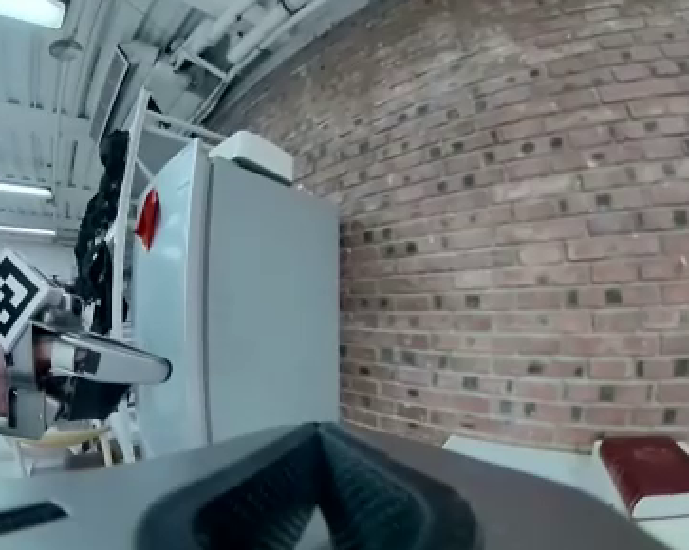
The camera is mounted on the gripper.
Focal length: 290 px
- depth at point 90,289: 93.8 centimetres
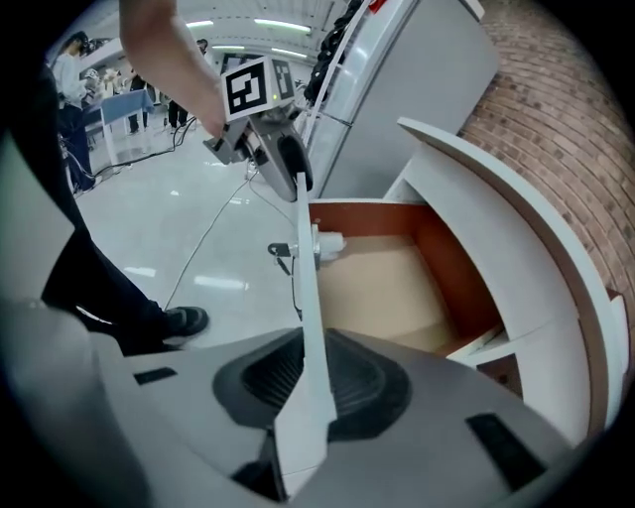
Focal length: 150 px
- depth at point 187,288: 54.9 centimetres
